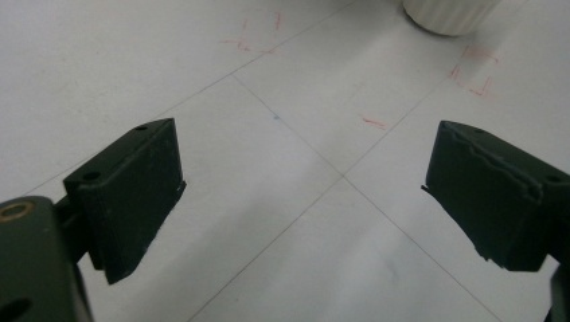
(1) Is point [57, 121] nearer to the camera than point [405, 301], or the other way round?
Solution: point [405, 301]
(2) Determine whether point [65, 129] or point [394, 95] is closer to the camera.
Solution: point [65, 129]
(3) Point [455, 285] vs point [295, 36], which is nearer the lens?
Solution: point [455, 285]
(4) What depth does the camera see point [280, 282] at?
Solution: approx. 12.5 cm
